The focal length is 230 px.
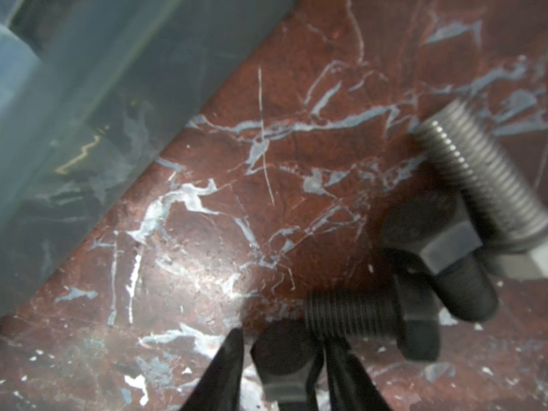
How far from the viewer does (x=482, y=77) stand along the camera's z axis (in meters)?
0.071

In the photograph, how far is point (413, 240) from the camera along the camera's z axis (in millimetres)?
64

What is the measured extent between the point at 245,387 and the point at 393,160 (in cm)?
11.1

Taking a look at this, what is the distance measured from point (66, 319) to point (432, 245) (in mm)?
153

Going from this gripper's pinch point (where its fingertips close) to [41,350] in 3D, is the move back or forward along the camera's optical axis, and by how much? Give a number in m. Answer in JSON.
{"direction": "forward", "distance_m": 0.023}

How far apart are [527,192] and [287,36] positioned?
0.270 ft

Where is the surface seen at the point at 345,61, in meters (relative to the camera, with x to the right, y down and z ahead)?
(0.023, -0.044, 0.075)

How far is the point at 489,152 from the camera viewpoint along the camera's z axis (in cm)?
6.2

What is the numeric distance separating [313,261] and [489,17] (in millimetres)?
91

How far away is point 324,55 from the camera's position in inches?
2.96

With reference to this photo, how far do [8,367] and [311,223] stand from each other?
0.171m

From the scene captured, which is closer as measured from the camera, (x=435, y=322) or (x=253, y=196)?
(x=435, y=322)

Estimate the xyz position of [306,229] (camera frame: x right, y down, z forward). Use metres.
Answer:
(0.012, 0.009, 0.088)

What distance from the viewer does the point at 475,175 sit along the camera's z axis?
64mm

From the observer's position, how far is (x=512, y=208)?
0.062 meters

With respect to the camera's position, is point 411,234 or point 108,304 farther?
point 108,304

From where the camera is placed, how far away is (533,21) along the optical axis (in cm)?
6.6

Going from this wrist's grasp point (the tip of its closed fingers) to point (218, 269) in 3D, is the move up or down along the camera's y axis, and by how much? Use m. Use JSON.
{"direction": "up", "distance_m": 0.026}

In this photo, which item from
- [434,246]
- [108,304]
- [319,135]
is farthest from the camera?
[108,304]

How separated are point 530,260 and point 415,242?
29 millimetres

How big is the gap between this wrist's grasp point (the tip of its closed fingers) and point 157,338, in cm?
5.7

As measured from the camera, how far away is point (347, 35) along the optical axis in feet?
0.240

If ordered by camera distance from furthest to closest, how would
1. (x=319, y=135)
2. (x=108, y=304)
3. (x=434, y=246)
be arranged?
(x=108, y=304) → (x=319, y=135) → (x=434, y=246)

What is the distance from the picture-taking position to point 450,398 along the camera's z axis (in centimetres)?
9.4

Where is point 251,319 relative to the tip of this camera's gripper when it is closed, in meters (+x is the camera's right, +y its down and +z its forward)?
(-0.012, -0.006, 0.004)

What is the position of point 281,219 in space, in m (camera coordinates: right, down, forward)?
(0.003, 0.005, 0.088)

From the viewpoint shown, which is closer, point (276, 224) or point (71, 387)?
point (276, 224)
